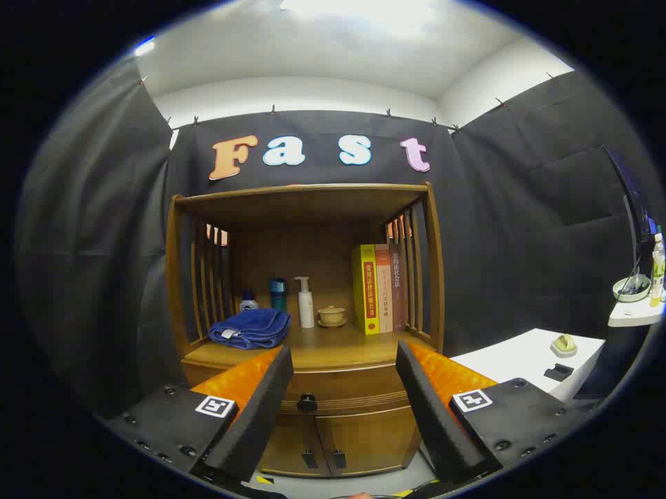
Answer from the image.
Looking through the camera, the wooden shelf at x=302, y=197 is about 52.4 cm away.
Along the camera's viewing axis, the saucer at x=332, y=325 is 70.2 cm out.
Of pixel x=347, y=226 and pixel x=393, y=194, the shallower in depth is pixel x=393, y=194.
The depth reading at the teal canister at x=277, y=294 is 75.3 cm.
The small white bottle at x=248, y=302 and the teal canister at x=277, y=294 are 11.5 cm apart.
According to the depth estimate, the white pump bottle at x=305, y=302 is 75.4 cm from the camera.
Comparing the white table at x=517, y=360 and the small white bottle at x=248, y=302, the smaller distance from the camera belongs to the white table.
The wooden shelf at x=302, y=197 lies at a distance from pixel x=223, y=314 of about 49.6 cm.
